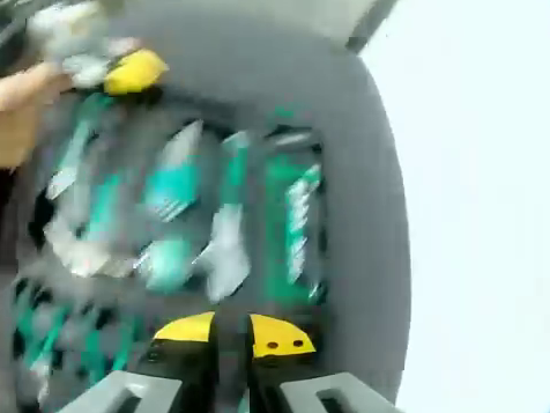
the point at (394, 290) distance from lens ... 39.3 centimeters
the point at (96, 315) depth from viewpoint ... 18.3 centimeters
camera range to the point at (207, 237) ... 25.6 centimeters
camera range to the point at (180, 45) ... 33.9 centimeters
Euclidean distance the point at (207, 237) to the point at (199, 85) ... 22.8 centimeters
distant one of the point at (199, 85), the point at (431, 101) ... the point at (431, 101)
distance the point at (394, 290) to the point at (319, 36) ... 65.0 centimeters
